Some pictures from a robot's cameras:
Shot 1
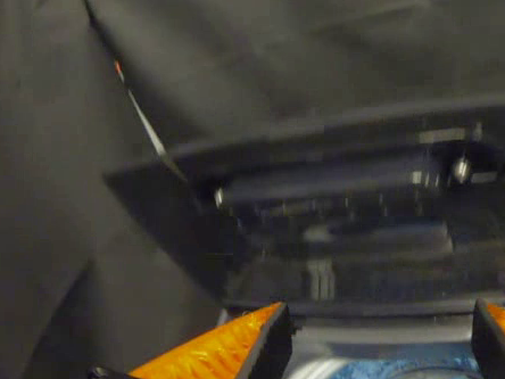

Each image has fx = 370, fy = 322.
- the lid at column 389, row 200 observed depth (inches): 8.6
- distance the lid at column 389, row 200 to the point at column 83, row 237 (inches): 24.4
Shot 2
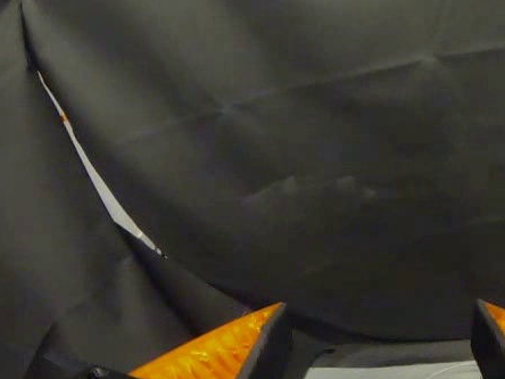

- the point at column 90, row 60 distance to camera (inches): 21.3
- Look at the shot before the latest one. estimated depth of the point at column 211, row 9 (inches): 25.1
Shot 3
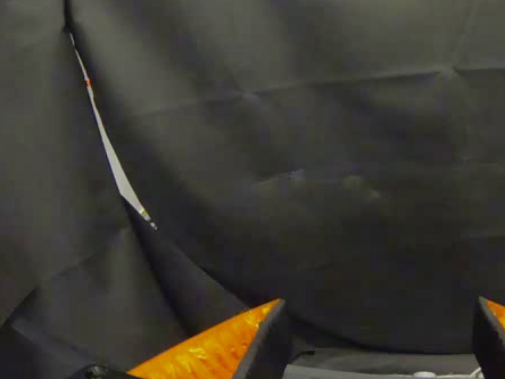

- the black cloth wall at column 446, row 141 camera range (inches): 22.0
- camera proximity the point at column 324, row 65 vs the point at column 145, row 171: point at column 324, row 65
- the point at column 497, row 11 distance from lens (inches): 16.4
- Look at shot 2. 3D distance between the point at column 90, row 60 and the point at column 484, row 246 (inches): 33.0
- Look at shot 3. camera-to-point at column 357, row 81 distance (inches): 21.8
